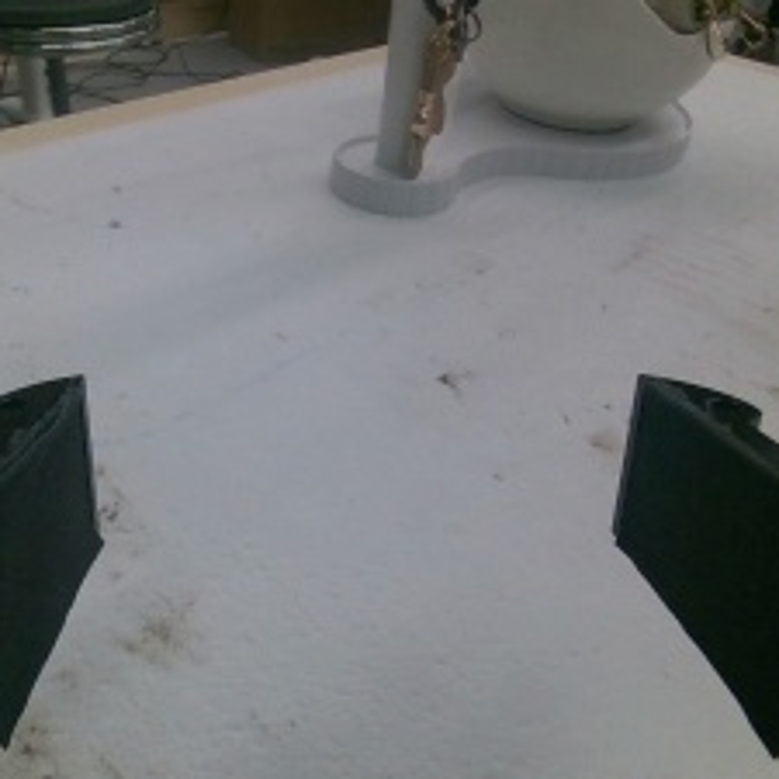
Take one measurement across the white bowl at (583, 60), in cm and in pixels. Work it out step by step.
Real size ≈ 11.3 cm
Edges: (476, 65), (711, 65)
Size in pixels = 711 - 476 = 235 px
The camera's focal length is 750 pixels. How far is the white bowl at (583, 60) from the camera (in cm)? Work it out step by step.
Distance from the camera = focal length × real size / size in pixels = 750 × 11.3 / 235 = 36.1 cm
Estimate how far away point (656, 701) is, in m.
0.160
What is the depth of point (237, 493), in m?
0.199
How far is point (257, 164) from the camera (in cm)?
36.7
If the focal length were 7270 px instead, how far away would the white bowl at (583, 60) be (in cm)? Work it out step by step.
Distance from the camera = focal length × real size / size in pixels = 7270 × 11.3 / 235 = 349.6 cm
